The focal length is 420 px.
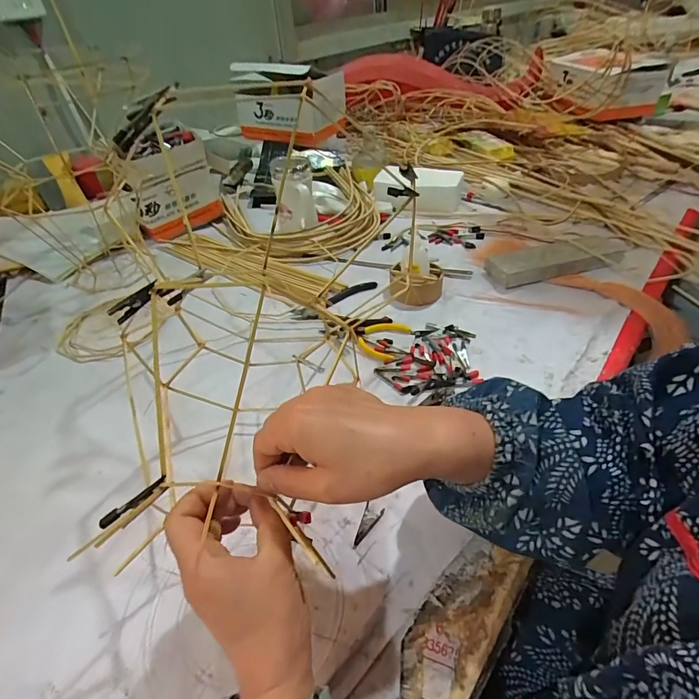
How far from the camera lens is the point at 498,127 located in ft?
3.68

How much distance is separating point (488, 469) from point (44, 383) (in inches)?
22.62

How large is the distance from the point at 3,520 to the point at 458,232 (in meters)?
0.78

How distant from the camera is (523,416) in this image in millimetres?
271

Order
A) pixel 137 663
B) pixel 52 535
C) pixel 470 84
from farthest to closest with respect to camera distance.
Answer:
pixel 470 84 → pixel 52 535 → pixel 137 663

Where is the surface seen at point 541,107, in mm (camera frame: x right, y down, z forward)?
(488, -613, 1058)

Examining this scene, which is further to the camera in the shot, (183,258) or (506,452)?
(183,258)

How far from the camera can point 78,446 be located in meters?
0.48

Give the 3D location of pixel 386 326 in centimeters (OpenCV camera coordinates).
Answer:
(5.3, -3.3, 60.6)

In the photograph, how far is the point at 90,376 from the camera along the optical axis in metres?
0.56

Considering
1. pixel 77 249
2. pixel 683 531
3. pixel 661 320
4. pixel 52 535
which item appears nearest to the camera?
pixel 683 531

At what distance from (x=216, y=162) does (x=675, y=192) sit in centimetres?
98.3

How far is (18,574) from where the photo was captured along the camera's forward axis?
0.38 m

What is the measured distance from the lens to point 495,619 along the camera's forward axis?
32.4 centimetres

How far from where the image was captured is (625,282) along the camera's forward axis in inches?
25.60

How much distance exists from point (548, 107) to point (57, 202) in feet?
3.95

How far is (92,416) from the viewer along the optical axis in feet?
1.67

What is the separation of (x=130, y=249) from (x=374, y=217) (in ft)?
1.59

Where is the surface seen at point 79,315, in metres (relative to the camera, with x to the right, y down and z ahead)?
(-0.437, -0.056, 0.676)

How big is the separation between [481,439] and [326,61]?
162.5 cm

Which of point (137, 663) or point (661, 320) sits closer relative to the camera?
point (137, 663)

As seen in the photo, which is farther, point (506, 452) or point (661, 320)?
point (661, 320)

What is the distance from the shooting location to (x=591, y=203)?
0.81m
